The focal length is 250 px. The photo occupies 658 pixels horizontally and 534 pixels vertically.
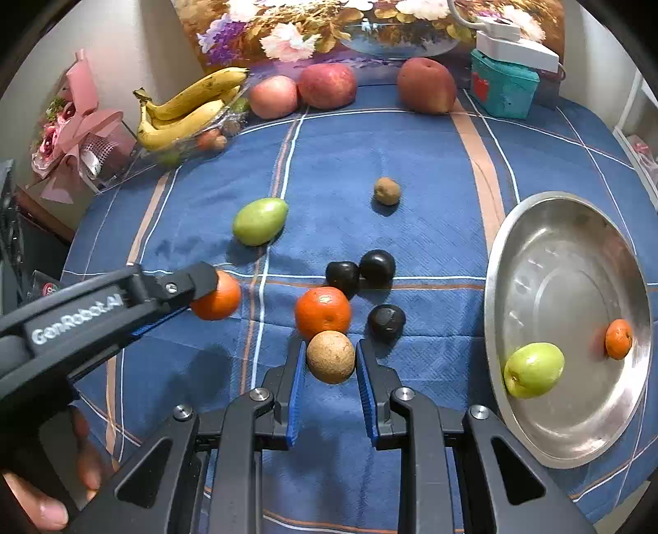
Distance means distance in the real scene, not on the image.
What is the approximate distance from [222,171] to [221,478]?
1.062 ft

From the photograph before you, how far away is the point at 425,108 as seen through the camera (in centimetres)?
23.2

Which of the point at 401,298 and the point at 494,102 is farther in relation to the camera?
the point at 494,102

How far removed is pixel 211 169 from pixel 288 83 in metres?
0.16

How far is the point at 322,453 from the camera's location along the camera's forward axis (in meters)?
0.16

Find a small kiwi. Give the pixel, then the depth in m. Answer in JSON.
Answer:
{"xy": [386, 190], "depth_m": 0.198}

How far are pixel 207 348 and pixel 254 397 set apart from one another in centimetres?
15.8

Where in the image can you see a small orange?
[618,338]

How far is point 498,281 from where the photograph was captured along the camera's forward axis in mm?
148

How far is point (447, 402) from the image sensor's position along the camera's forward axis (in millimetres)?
150

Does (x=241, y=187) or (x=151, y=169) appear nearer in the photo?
(x=241, y=187)

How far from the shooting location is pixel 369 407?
3.12 inches

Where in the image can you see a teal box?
(503, 88)

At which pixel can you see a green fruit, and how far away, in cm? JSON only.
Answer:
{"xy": [260, 220], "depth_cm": 20.5}

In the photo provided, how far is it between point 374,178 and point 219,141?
0.743 feet

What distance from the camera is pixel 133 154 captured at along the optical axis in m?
0.42

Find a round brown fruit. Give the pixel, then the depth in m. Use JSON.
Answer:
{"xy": [330, 356], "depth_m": 0.113}

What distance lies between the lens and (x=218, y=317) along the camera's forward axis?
5.82 inches

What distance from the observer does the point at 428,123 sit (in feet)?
0.77

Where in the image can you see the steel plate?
[547, 255]

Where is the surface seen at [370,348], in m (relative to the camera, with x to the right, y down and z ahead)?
(0.020, 0.031, 0.115)

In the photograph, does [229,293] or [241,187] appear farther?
[241,187]

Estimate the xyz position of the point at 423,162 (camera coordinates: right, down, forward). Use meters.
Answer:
(0.094, -0.118, 0.216)
